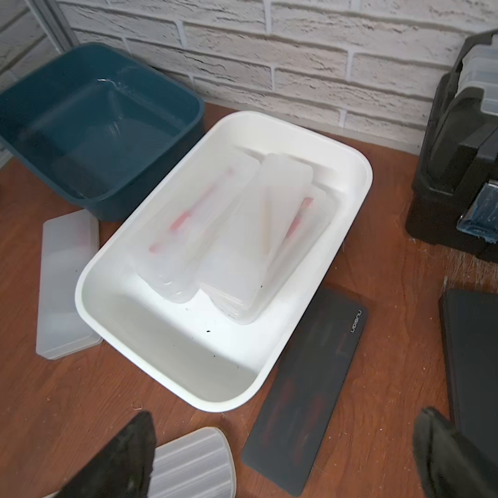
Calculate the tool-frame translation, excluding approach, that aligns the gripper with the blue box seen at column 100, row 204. 261 mm to the left; 50 mm down
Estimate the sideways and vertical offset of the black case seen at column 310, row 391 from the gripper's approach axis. 23 mm to the right; 188 mm down
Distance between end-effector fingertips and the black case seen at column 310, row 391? 258 mm
